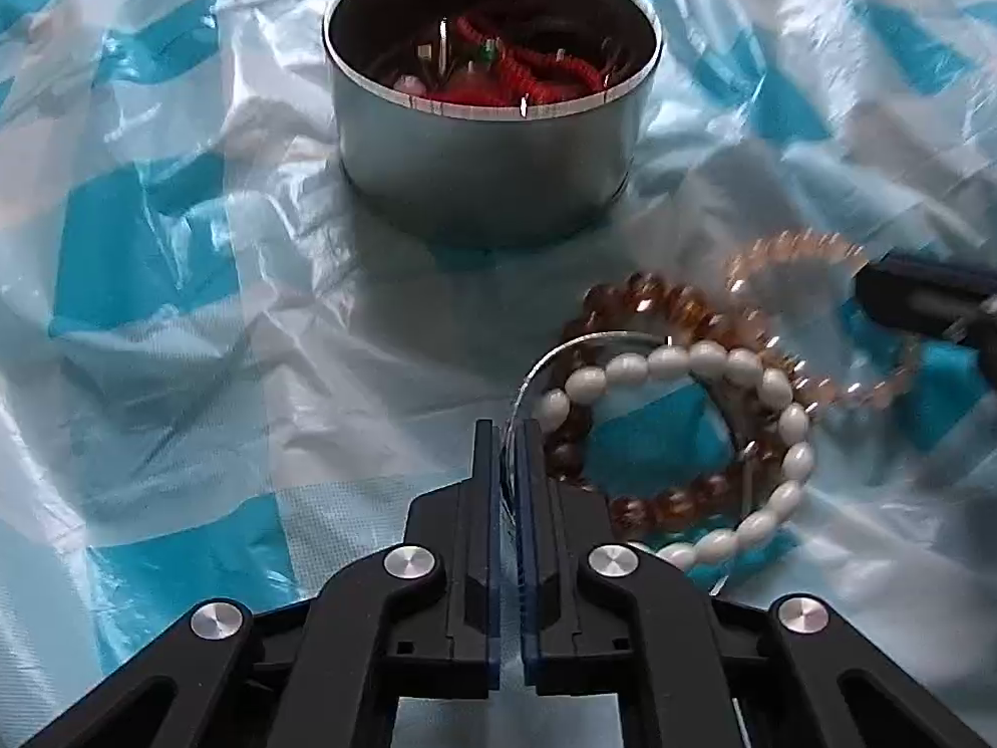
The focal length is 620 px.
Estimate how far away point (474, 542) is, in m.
0.09
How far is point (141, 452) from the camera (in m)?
0.13
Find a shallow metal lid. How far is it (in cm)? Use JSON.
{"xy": [486, 162], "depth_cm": 15.1}
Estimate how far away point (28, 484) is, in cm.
11.3
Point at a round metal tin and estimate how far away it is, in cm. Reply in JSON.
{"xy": [488, 111], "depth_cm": 14.0}
